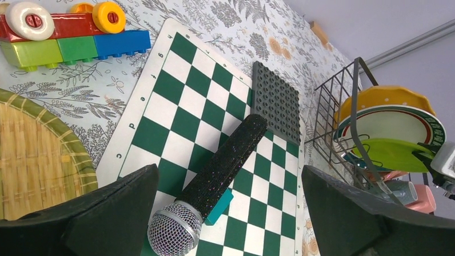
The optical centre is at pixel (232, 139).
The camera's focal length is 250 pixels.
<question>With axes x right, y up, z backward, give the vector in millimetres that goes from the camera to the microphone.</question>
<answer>[-16, -37, -283]</answer>
